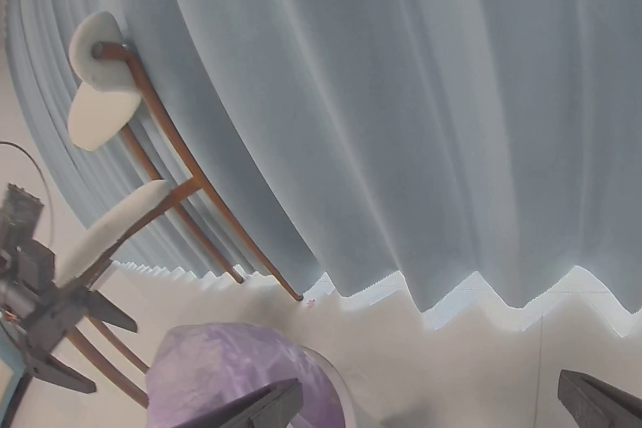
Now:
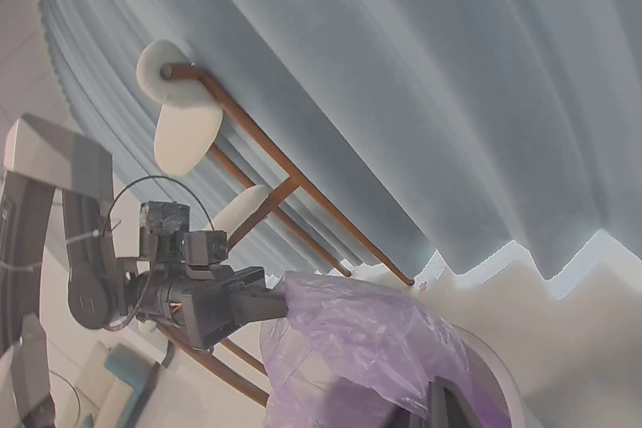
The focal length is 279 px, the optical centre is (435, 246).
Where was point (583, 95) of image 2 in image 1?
[465, 157]
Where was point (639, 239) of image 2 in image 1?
[504, 284]
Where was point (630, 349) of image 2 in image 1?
[487, 382]
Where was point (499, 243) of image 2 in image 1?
[384, 272]
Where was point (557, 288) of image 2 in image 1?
[431, 321]
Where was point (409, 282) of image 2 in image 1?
[297, 298]
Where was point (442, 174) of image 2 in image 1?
[337, 202]
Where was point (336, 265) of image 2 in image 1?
[229, 269]
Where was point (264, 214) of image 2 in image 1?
[164, 209]
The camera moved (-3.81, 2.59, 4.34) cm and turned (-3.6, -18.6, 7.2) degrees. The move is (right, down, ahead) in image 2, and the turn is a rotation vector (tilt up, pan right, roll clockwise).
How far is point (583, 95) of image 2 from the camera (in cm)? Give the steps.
Match in image 1: (465, 157)
Lens distortion: too large to triangulate
Estimated depth ~ 28.0 cm
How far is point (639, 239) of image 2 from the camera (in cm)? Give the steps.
Match in image 1: (504, 284)
Lens distortion: too large to triangulate
Estimated depth ~ 35.0 cm
